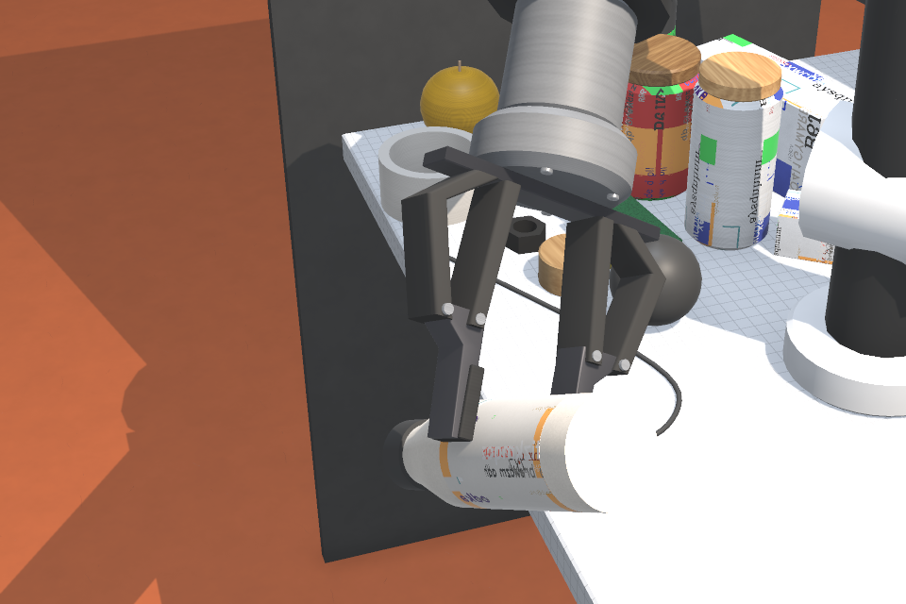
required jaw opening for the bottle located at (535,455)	4 cm
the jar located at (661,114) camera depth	128 cm
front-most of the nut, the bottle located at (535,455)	the bottle
